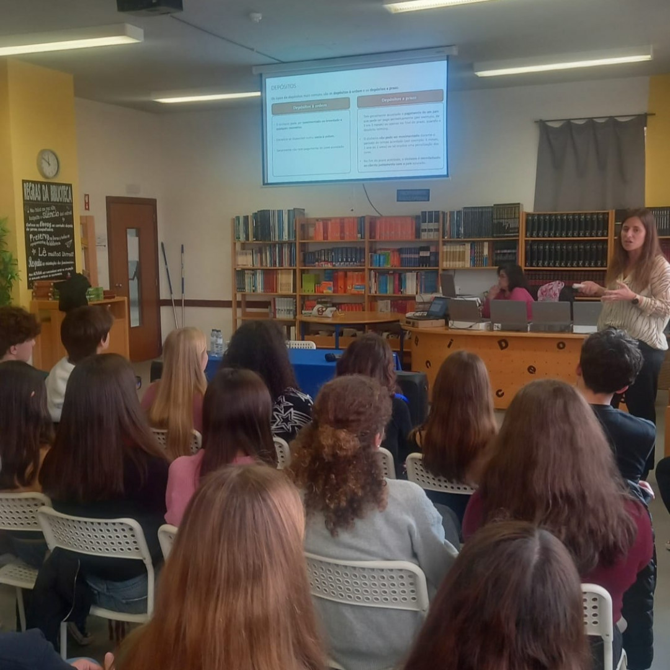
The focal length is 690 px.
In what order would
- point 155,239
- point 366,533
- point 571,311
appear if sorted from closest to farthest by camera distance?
point 366,533
point 571,311
point 155,239

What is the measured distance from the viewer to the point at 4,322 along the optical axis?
10.8ft

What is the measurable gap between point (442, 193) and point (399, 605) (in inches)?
264

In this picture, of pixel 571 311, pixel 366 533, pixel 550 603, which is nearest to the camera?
pixel 550 603

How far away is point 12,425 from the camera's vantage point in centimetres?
235

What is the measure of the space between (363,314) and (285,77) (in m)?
2.48

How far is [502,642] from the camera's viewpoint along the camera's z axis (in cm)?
88

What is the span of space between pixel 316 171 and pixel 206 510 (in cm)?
559

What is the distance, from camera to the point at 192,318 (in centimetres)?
926

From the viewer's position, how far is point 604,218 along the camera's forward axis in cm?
689

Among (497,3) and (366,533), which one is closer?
(366,533)

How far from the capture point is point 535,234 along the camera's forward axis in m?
7.17

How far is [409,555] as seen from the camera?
1.67 m

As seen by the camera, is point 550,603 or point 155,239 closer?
point 550,603

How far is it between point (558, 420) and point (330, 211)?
22.9 ft

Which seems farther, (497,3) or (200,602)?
(497,3)

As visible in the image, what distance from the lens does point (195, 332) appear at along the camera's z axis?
3.08 meters

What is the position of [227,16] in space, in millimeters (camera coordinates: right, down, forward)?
(-793, -2361, 5121)

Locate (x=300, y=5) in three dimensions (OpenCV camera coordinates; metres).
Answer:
(-0.25, -2.35, 4.93)

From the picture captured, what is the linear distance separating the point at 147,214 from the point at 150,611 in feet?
24.5

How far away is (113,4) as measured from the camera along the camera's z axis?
15.9 feet

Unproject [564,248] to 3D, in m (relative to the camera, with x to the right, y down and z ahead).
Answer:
(2.35, -0.89, 7.08)

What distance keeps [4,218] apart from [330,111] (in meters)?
3.07
